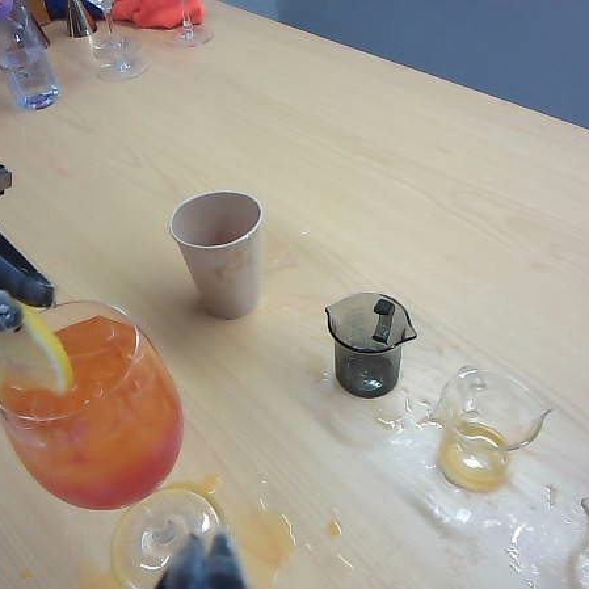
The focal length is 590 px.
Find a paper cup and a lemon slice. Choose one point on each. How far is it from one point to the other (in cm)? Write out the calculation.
Paper cup: pixel (214, 226), depth ≈ 51.3 cm
Lemon slice: pixel (30, 350), depth ≈ 24.0 cm
Offset in the image plane ≈ 10.3 cm
Depth offset = 51.3 - 24.0 = 27.3 cm
Distance = √(offset in the image plane² + depth offset²) = √(10.3² + 27.3²) = 29.2 cm
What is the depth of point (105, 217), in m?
0.65
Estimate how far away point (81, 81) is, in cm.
88.0
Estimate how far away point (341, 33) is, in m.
2.23
